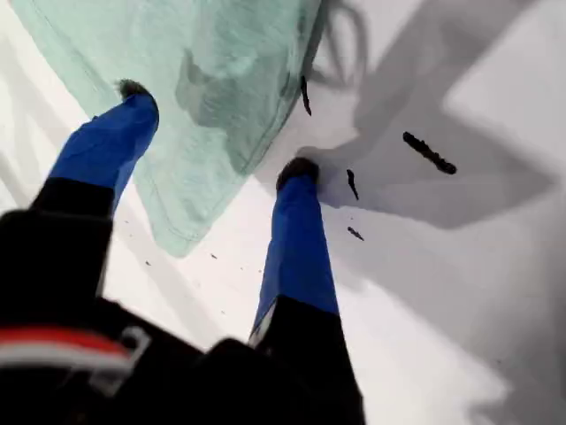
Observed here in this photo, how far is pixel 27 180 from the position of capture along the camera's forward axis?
35.8 cm

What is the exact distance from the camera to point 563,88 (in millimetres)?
90

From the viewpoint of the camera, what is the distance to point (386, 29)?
4.31 inches

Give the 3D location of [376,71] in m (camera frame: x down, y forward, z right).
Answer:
(-0.038, 0.116, 0.025)

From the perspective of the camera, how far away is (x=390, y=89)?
0.377ft

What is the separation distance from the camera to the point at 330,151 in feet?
0.45

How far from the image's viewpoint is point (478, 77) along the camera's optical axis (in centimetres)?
10.0

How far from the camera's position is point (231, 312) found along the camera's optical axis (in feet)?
0.73

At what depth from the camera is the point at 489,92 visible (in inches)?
3.91

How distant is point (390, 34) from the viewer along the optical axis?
0.359 feet

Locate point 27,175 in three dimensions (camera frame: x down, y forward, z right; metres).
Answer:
(-0.030, 0.352, -0.203)
